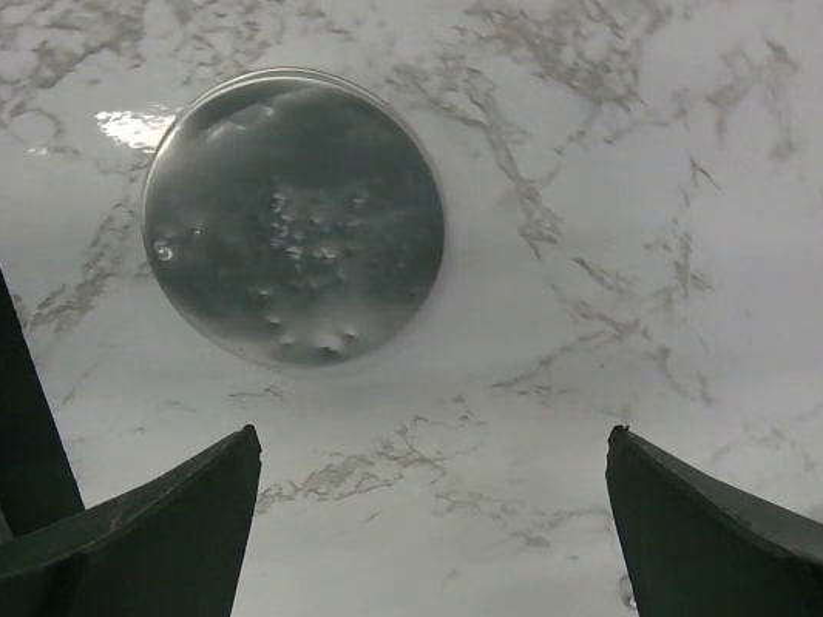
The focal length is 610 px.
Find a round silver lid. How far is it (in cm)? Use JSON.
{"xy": [294, 204], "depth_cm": 17.2}
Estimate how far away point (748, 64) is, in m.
0.18
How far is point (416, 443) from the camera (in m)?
0.23
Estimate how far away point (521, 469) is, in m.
0.24
